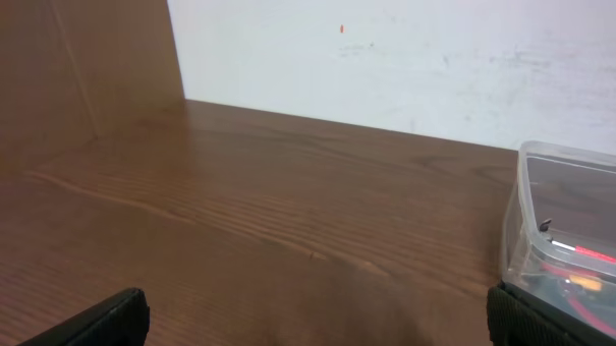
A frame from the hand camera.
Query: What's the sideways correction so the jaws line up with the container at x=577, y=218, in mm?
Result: Close to 281 mm right.
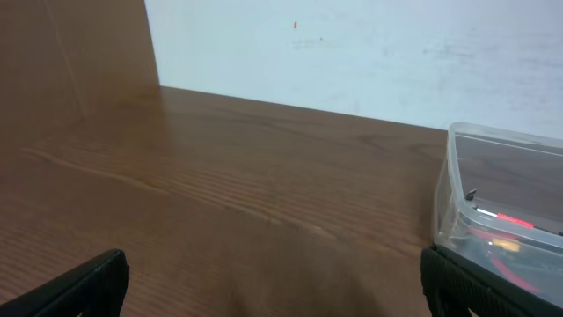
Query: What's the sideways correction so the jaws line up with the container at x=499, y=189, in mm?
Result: Close to 281 mm right.
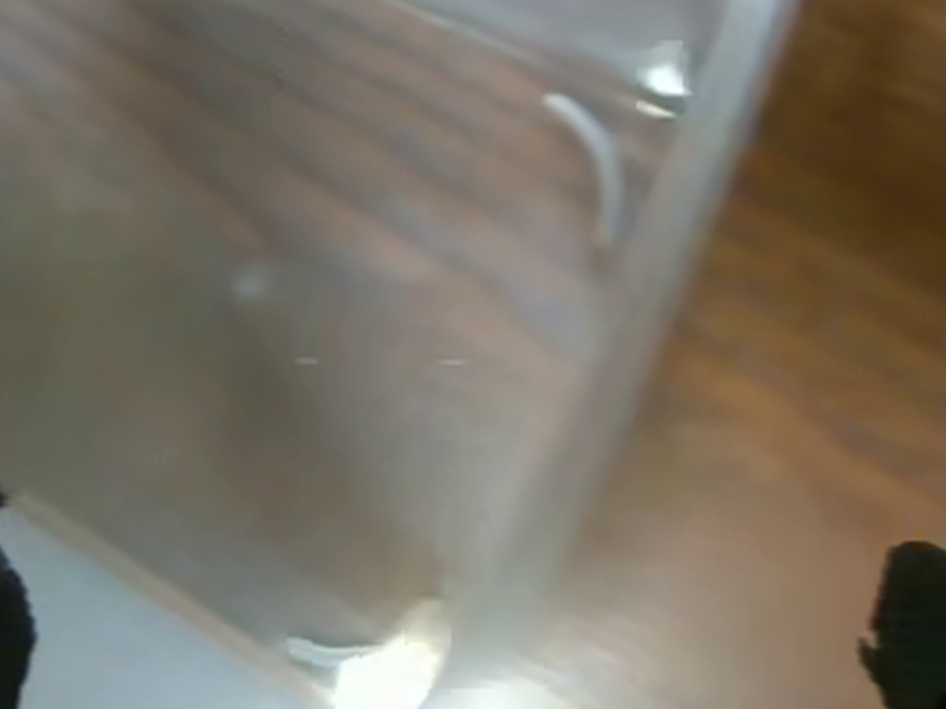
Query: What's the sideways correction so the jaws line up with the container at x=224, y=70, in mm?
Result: Close to 58 mm left.
